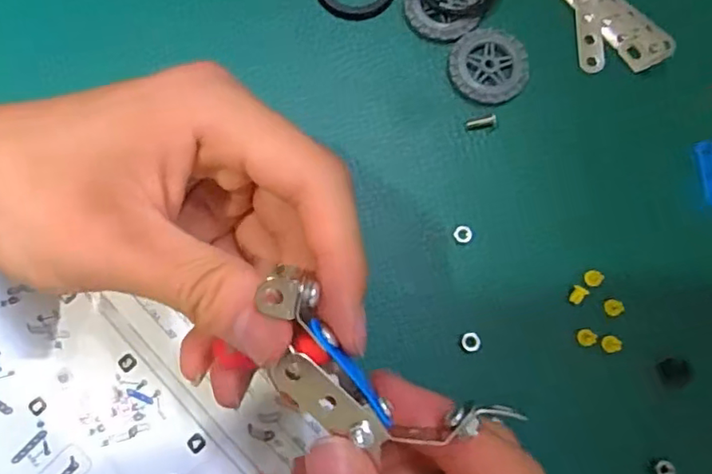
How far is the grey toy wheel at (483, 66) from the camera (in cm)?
25.3
